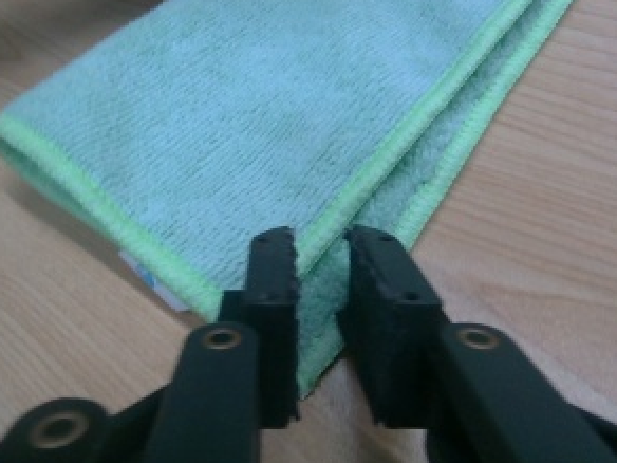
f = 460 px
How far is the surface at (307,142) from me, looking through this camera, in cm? roughly 12.7 centimeters
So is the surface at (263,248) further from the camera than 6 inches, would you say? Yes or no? no
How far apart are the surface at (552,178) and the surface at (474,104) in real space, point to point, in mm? roughly 30 millimeters
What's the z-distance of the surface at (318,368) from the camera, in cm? roughly 8.8 centimeters
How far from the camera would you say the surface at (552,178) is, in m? roughly 0.129 meters
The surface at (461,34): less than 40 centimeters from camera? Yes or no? yes
